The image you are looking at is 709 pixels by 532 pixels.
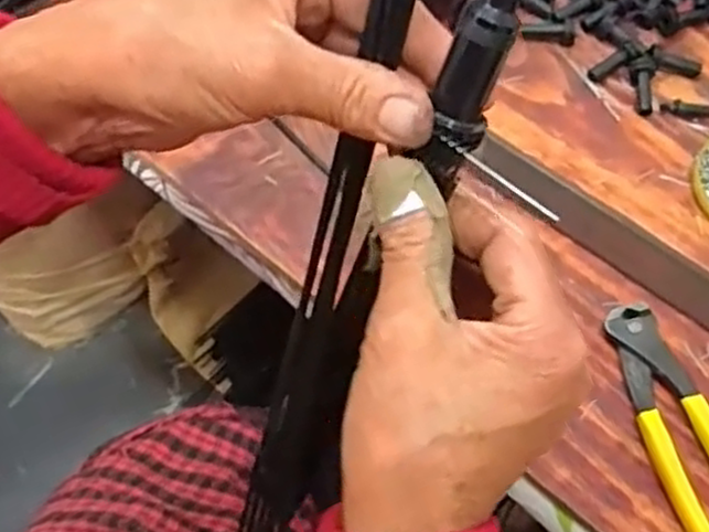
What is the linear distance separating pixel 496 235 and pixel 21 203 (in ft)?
0.543

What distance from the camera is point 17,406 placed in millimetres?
1278

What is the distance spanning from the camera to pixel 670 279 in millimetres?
474

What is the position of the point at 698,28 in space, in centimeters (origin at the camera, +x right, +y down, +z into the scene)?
(25.2, -17.5, 57.1)

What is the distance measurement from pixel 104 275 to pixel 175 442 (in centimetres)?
64.7

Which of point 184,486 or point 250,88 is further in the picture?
point 184,486

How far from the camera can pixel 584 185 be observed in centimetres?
51.0

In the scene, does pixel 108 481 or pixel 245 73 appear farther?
pixel 108 481

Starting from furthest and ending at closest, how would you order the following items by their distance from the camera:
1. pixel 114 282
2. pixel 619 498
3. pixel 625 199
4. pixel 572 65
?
1. pixel 114 282
2. pixel 572 65
3. pixel 625 199
4. pixel 619 498

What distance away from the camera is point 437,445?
238 mm

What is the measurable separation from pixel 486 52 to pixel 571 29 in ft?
1.137

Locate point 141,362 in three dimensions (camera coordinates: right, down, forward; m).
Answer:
(-0.327, 0.151, 1.299)

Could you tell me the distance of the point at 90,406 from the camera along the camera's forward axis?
1.281 metres

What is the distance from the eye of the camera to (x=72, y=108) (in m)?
0.270

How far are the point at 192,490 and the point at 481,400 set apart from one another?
1.341 ft

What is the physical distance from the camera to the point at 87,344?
1.306 metres

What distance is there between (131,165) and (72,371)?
2.658 ft

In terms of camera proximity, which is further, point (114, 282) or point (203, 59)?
point (114, 282)

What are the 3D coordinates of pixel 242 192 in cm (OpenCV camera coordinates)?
(-6.9, -4.5, 51.5)

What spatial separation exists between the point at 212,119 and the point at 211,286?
1.028 m

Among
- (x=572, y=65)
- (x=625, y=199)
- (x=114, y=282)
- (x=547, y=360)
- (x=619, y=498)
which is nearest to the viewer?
(x=547, y=360)

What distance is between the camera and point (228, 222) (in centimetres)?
50.6

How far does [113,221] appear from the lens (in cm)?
112.5
